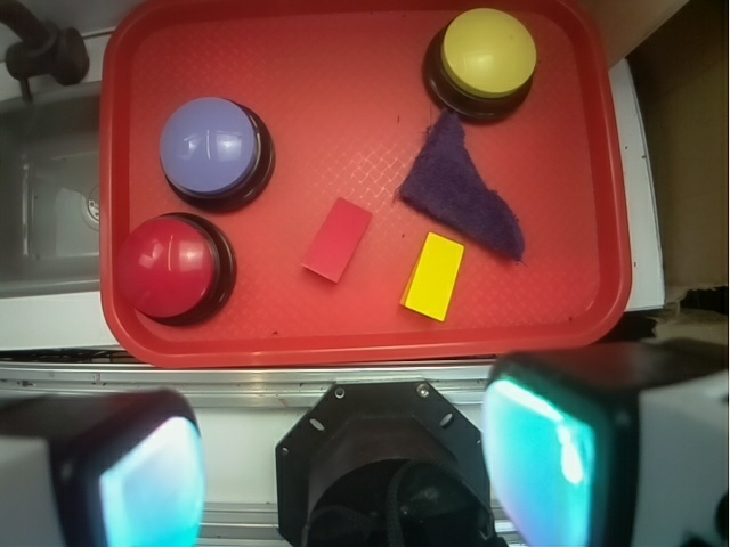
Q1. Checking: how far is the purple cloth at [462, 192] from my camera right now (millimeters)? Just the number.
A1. 279

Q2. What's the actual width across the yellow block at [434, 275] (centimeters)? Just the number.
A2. 3.2

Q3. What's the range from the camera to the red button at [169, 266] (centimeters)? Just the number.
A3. 25.8

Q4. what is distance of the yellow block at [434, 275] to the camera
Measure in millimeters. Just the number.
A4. 281

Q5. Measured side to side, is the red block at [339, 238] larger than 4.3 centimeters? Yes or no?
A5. No

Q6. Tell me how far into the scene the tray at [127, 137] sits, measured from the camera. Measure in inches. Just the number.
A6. 11.6

